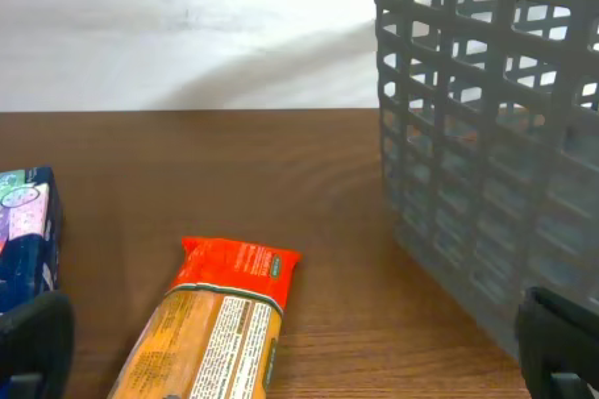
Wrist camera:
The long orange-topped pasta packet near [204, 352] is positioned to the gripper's left.
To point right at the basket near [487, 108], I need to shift 9.0 cm to the right and 0.2 cm up.
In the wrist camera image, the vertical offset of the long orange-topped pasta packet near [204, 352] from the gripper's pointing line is 13.3 cm down.
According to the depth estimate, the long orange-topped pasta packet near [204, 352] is 24.4 cm from the camera.
